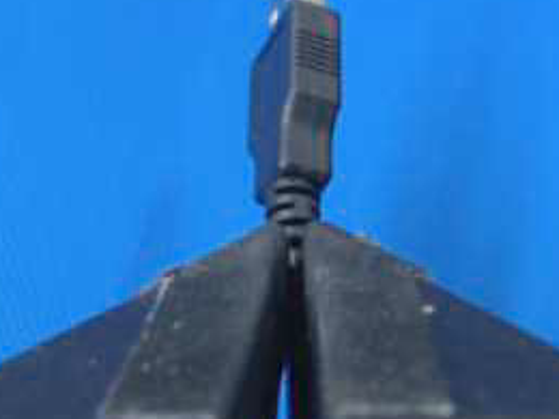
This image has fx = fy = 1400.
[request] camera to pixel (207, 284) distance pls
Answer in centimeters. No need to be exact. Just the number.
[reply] 13
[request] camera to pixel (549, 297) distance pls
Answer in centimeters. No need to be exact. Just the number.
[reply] 22
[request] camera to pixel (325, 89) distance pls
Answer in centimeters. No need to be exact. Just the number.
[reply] 15
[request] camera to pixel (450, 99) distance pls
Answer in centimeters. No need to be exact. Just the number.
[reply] 23
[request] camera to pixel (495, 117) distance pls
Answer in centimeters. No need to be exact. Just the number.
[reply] 23
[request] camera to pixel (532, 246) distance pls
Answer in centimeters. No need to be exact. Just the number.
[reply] 22
